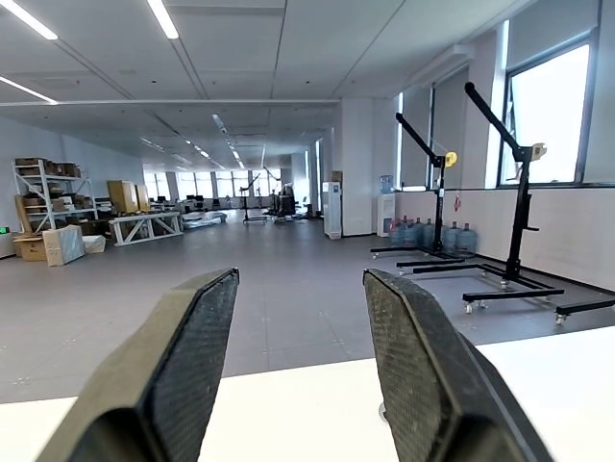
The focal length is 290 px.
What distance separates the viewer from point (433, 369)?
0.056 m

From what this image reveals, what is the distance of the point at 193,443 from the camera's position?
2.59 inches

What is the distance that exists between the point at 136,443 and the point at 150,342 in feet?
0.057

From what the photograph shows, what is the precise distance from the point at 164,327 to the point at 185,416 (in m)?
0.019

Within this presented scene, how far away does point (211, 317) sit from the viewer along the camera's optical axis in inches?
3.04

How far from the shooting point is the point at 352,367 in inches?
19.30

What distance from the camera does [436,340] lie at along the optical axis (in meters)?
0.061

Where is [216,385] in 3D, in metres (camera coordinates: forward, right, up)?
(0.081, -0.025, -0.037)

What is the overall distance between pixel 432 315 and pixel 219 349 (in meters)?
0.057

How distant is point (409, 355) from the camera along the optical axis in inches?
2.59

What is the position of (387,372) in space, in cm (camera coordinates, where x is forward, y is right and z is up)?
(8.1, 2.2, -3.3)

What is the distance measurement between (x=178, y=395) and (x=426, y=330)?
0.054 meters

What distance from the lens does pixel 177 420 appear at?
0.059 meters

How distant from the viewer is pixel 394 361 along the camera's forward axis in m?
0.075

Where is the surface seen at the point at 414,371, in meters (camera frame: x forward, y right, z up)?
(0.063, 0.023, -0.026)

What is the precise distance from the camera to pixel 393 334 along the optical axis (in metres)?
0.077

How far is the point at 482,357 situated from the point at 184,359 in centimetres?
6.2
